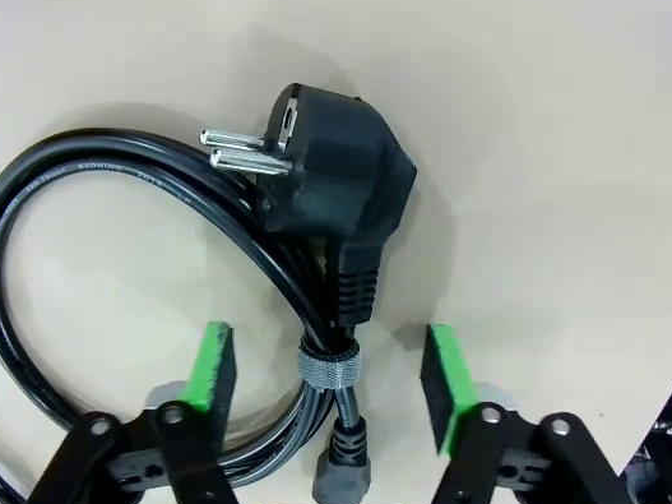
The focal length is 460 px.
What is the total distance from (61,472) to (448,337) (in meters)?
0.114

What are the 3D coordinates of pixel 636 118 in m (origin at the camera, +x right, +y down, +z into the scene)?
(0.097, -0.044, 0.122)

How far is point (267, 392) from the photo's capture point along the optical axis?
169 mm

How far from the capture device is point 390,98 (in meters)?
0.124

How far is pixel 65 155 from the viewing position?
4.83 inches

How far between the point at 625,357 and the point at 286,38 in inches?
6.82

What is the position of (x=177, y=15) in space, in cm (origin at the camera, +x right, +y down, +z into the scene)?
(-4.4, -6.7, 11.3)

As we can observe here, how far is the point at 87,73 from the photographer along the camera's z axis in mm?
119

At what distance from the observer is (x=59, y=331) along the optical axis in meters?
0.160

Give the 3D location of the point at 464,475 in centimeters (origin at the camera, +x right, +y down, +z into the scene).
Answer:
(2.7, 4.5, 8.4)

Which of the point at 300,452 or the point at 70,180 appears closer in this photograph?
the point at 70,180

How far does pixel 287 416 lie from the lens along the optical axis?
162mm

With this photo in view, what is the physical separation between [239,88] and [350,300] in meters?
0.068

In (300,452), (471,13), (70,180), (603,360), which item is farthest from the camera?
(300,452)

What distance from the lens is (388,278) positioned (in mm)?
147

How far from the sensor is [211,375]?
11.6 cm

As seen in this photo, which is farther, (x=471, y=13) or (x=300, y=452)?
(x=300, y=452)

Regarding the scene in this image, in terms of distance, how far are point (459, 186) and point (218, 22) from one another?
84mm

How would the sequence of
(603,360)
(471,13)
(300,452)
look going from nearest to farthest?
(471,13) < (603,360) < (300,452)

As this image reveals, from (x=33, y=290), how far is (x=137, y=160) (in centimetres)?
7.9

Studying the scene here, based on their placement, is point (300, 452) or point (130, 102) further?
point (300, 452)

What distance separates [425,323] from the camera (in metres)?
0.154

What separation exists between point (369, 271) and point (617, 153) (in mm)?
90
